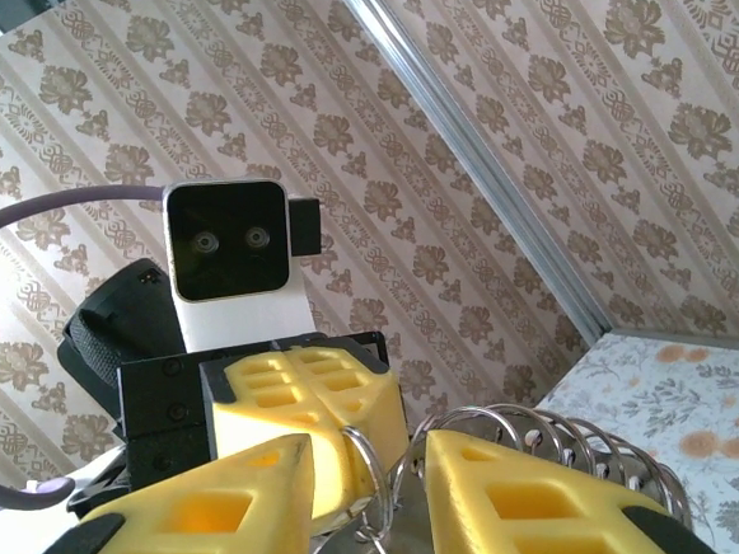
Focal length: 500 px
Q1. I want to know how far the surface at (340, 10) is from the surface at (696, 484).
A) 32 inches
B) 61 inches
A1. A

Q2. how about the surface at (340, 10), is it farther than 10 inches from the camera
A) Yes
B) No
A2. A

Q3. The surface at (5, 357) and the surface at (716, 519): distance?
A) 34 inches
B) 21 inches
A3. A

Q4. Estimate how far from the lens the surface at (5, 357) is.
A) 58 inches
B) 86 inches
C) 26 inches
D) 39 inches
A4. C

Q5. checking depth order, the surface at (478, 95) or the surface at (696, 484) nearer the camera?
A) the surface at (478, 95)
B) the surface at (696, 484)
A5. B

